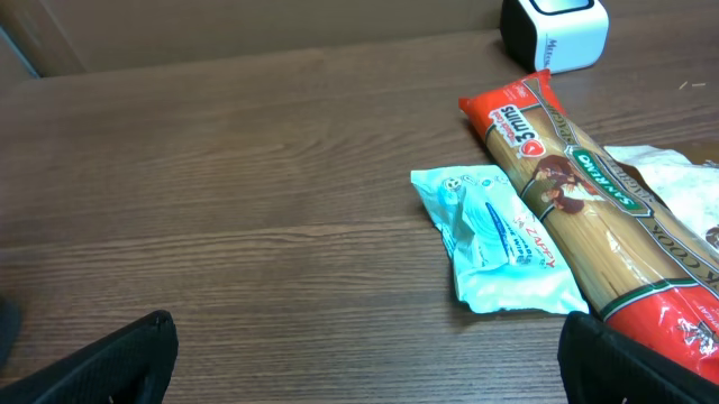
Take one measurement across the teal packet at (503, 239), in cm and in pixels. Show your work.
Actual span ≈ 6.7 cm
Opposite edges: (452, 260), (542, 225)
Span in the image = √((542 − 452)² + (260 − 225)²) = 97 px
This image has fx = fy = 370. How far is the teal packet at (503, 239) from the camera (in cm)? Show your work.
Depth = focal length × actual span / span in the image = 370 × 6.7 / 97 = 25.6 cm
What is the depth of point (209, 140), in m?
0.42
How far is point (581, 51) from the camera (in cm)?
43.0
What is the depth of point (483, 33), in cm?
55.5
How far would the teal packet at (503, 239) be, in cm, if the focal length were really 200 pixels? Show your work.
Depth = focal length × actual span / span in the image = 200 × 6.7 / 97 = 13.8 cm
